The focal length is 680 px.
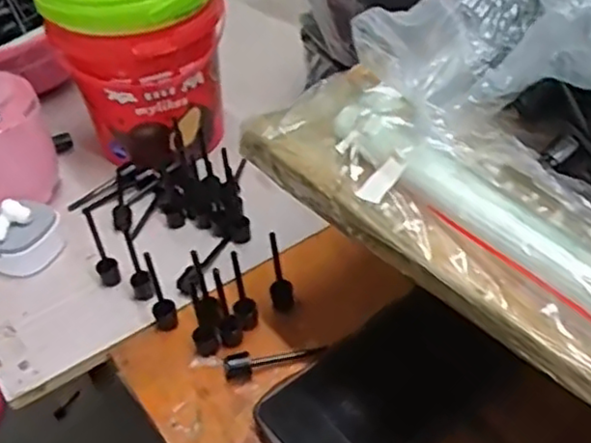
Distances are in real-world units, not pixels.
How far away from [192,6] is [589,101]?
0.293 m

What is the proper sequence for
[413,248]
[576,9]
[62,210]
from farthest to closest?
[62,210], [413,248], [576,9]

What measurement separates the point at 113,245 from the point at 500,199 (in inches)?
12.56

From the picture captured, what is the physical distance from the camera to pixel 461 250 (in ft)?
0.936

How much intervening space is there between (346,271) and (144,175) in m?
0.189

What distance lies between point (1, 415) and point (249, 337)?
38.85 inches

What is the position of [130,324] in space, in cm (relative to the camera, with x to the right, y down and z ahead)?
(-10.8, 6.8, 44.9)

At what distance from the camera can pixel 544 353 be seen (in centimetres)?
24.7

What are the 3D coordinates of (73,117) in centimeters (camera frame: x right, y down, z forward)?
(-21.8, -10.2, 67.8)

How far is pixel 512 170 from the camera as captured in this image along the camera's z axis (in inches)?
11.97

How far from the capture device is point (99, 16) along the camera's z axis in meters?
0.472

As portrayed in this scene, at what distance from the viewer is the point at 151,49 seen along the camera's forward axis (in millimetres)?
482

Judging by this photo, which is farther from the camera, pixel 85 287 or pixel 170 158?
pixel 170 158

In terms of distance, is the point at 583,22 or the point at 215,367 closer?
the point at 583,22

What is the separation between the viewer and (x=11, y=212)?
19.14 inches

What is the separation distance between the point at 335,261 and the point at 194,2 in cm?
20.8

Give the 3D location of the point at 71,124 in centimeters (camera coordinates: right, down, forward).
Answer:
(-22.1, -9.5, 68.2)

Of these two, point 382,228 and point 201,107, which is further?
point 201,107

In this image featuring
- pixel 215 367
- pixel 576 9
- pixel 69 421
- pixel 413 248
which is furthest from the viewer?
pixel 69 421

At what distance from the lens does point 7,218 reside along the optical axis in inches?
19.19

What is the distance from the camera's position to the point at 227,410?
0.392 m

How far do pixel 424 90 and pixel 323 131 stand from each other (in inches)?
2.79

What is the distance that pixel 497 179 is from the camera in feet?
1.004
